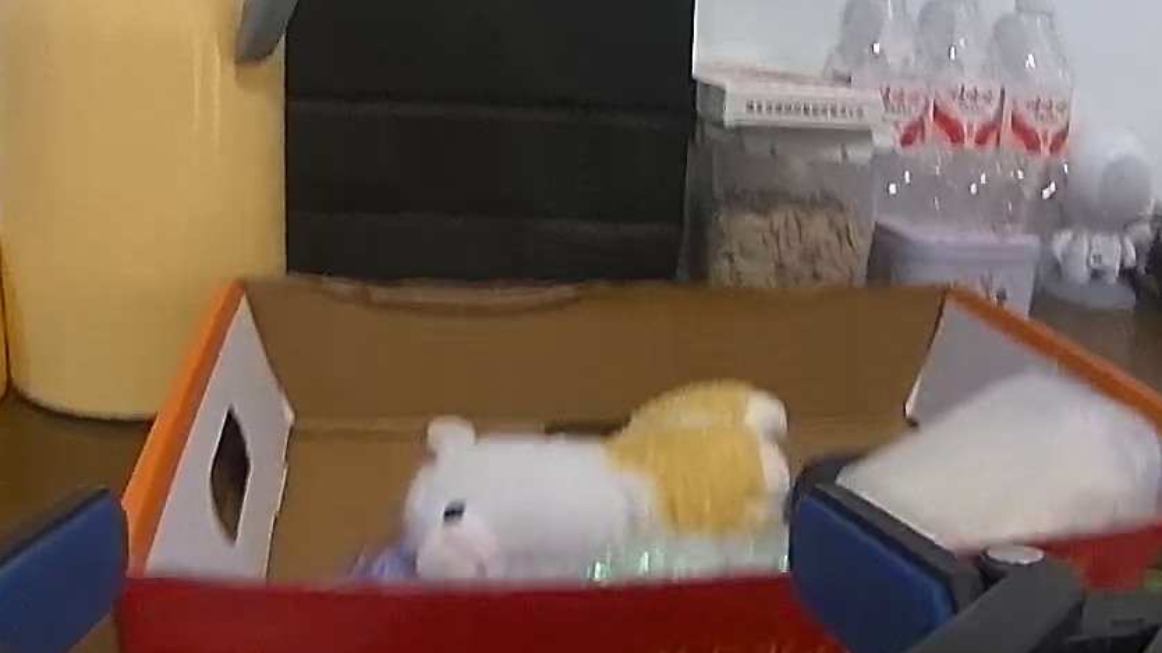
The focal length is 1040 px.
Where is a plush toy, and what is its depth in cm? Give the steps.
Pixel: (493, 504)
Edge pixels: (404, 512), (784, 461)
Span in pixels = sqrt((784 - 404)^2 + (512 - 461)^2) = 383 px
True span ≈ 11.5 cm
Distance from the camera = focal length * true span / span in pixels = 1040 * 11.5 / 383 = 31.2 cm
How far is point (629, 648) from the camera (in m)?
0.214
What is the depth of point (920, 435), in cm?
27.9
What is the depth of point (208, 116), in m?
0.428
